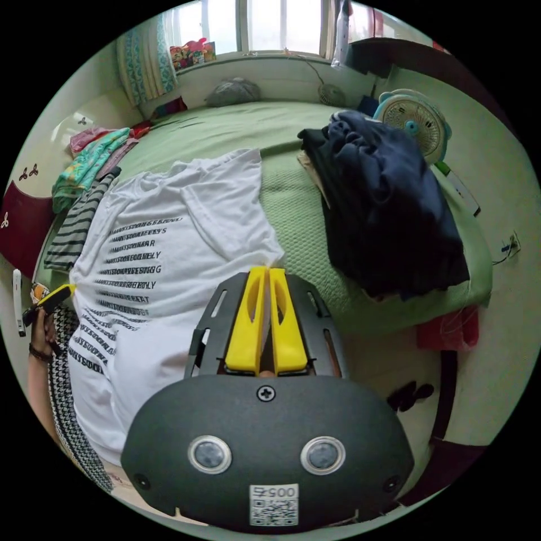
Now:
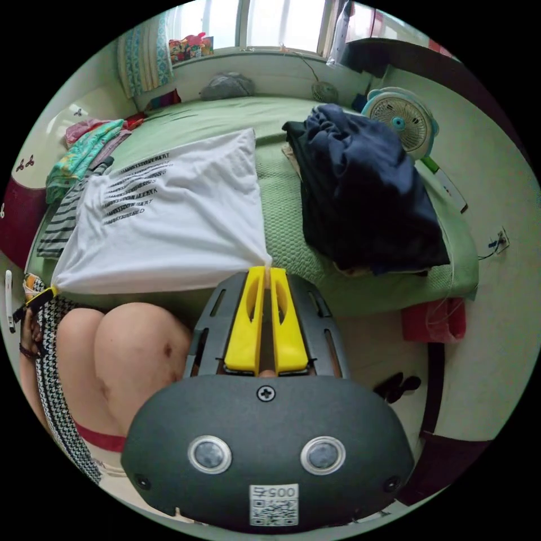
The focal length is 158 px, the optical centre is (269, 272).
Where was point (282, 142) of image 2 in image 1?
[297, 150]
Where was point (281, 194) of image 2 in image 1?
[301, 209]
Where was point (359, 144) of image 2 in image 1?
[392, 162]
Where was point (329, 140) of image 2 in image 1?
[360, 155]
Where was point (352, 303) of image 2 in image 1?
[375, 324]
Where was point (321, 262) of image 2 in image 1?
[347, 286]
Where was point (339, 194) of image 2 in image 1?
[375, 220]
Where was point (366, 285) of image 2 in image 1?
[390, 305]
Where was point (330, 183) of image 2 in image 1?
[362, 205]
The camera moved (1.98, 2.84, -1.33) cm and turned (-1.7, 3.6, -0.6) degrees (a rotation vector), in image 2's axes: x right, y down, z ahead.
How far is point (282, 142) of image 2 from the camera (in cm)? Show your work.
In image 1: (297, 150)
Lens distortion: too large to triangulate
Estimated depth: about 34.6 cm
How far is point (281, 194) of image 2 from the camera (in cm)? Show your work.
In image 1: (301, 209)
Lens distortion: too large to triangulate
Estimated depth: about 27.5 cm
